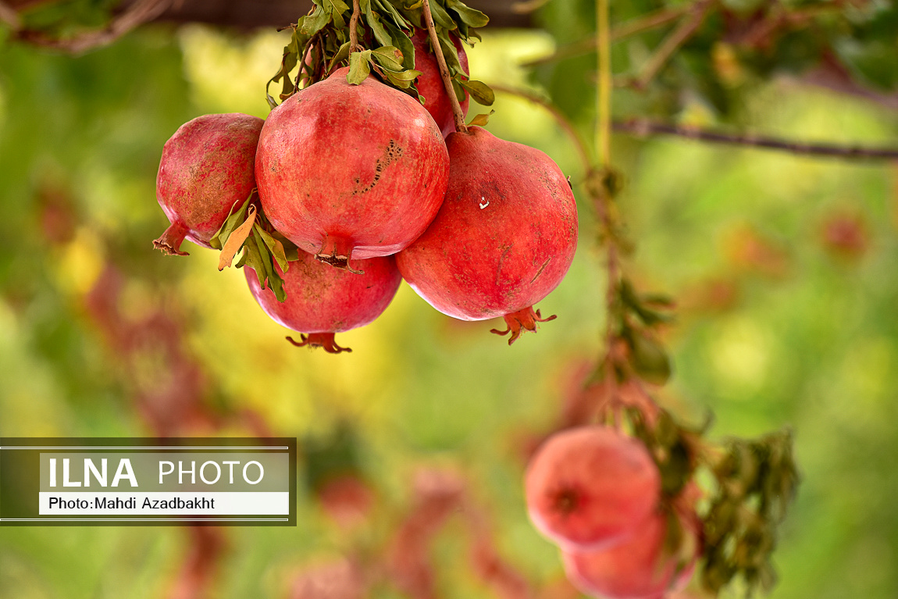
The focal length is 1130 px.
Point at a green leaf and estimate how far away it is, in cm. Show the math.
Pixel: (267, 268)
Endpoints: (252, 237), (282, 301)
Size in pixels = sqrt((282 - 252)**2 + (301 - 237)**2) = 71 px
Real size ~ 3.2 cm
Distance from the camera = focal length * real size / size in pixels = 1130 * 3.2 / 71 = 50.9 cm
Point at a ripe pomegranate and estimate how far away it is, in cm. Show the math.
Pixel: (495, 234)
Endpoints: (470, 319), (522, 144)
Size in pixels = sqrt((522 - 470)**2 + (319 - 144)**2) = 183 px
Real size ~ 8.2 cm
Distance from the camera = focal length * real size / size in pixels = 1130 * 8.2 / 183 = 50.6 cm
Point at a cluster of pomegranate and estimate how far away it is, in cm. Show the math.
Pixel: (377, 204)
Endpoints: (162, 165), (575, 240)
Size in pixels = sqrt((575 - 162)**2 + (240 - 165)**2) = 420 px
Real size ~ 18.7 cm
Distance from the camera = focal length * real size / size in pixels = 1130 * 18.7 / 420 = 50.3 cm
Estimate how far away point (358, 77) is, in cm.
46.7
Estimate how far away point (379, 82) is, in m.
0.483
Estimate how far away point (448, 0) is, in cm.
52.8
